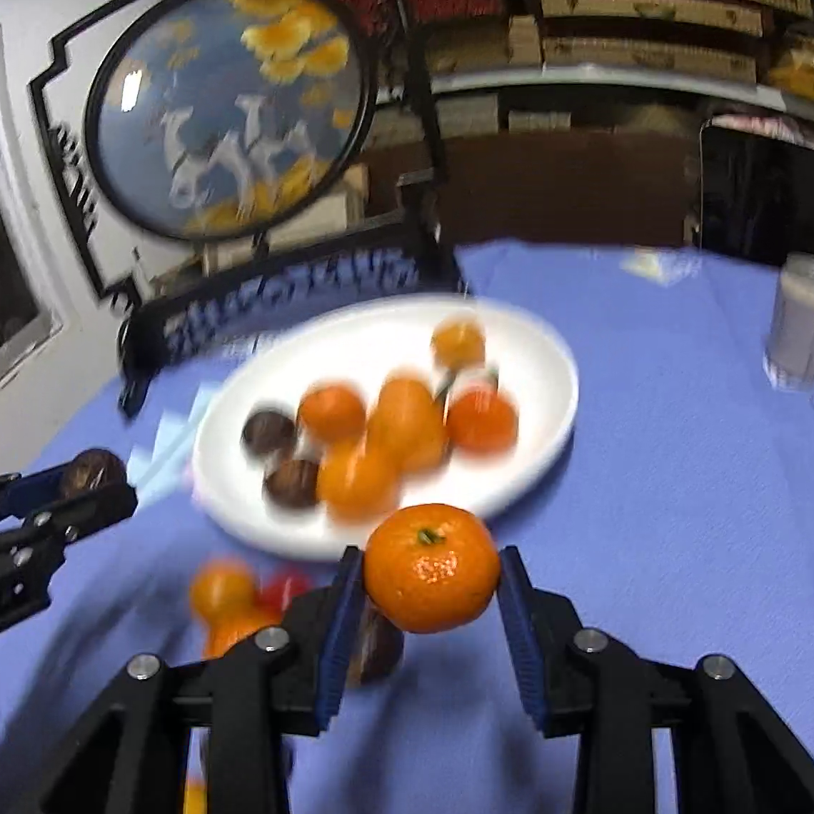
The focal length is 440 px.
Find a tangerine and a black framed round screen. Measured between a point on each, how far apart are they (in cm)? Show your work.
Tangerine: pixel (431, 568), depth ≈ 10.5 cm
Black framed round screen: pixel (230, 113), depth ≈ 29.7 cm
Gap across the image ≈ 39.4 cm
Depth gap = 29.7 - 10.5 = 19.2 cm
Distance = √(gap across the image² + depth gap²) = √(39.4² + 19.2²) = 43.8 cm
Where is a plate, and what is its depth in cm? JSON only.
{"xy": [530, 363], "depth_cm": 29.6}
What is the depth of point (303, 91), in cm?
30.0
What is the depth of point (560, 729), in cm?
6.4
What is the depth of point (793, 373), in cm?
26.0
